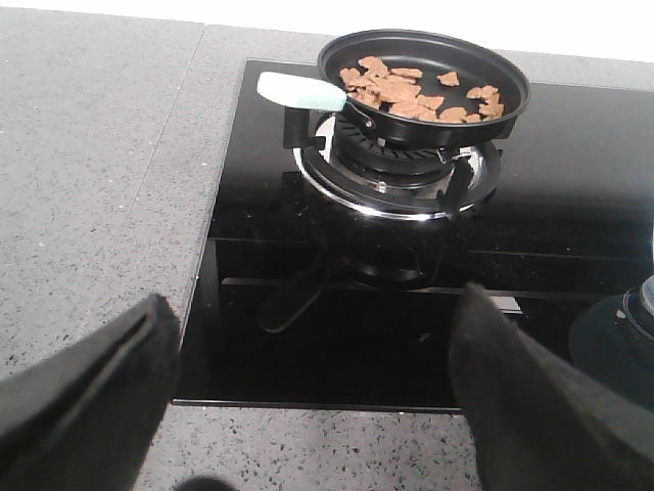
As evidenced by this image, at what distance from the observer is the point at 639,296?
1.120ft

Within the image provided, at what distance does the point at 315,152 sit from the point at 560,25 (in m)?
0.443

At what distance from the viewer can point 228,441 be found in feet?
0.846

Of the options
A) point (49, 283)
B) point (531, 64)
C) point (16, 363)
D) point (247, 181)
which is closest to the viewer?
point (16, 363)

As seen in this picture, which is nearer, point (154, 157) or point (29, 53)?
point (154, 157)

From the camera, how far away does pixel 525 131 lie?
1.683ft

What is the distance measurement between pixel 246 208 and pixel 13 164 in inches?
7.60

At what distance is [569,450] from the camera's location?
73 millimetres

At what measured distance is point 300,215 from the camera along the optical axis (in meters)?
0.386

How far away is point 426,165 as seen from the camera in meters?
0.397

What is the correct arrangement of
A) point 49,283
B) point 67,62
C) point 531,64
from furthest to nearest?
point 531,64 > point 67,62 > point 49,283

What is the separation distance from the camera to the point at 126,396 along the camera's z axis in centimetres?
8.5

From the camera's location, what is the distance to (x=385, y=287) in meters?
0.340

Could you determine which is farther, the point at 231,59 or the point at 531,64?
the point at 531,64

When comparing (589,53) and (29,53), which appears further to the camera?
(589,53)

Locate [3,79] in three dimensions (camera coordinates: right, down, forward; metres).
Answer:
(-0.320, -0.141, 0.498)

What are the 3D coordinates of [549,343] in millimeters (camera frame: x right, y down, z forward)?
(140, 76, 319)

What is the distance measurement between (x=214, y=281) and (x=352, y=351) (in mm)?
102

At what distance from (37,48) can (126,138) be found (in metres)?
0.209

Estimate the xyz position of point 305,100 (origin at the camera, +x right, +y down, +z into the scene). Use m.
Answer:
(-0.013, -0.071, 0.294)

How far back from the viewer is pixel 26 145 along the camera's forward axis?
1.388 feet

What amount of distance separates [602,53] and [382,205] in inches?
19.56

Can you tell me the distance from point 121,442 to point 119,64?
1.752 ft
